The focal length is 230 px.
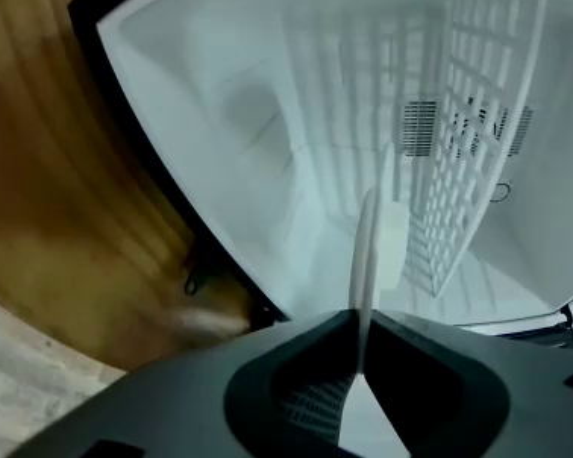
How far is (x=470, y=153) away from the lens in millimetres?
168

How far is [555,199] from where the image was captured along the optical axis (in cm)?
19.9

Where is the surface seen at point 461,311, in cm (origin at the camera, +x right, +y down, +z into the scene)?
(26.2, 14.1, 28.2)

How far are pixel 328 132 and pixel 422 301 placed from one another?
307mm

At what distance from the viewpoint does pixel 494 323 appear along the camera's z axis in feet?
0.82

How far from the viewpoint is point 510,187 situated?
29.0 cm

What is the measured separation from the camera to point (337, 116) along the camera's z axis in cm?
30.2

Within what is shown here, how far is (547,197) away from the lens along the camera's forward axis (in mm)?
215

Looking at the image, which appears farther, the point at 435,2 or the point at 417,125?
the point at 417,125

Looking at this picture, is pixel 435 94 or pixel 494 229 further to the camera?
pixel 494 229

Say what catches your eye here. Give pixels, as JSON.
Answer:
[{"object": "brown wooden panel", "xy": [9, 117]}, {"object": "white wire rack", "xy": [472, 178]}]

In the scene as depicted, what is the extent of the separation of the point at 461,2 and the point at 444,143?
17.1 centimetres

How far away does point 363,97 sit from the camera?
26.9 cm

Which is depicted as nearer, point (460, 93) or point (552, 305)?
point (460, 93)

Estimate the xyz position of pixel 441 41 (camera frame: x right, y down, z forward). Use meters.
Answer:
(0.168, -0.224, 0.175)

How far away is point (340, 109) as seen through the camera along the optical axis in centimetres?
29.3

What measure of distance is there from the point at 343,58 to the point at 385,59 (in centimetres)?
5.4

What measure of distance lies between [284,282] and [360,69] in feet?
1.02
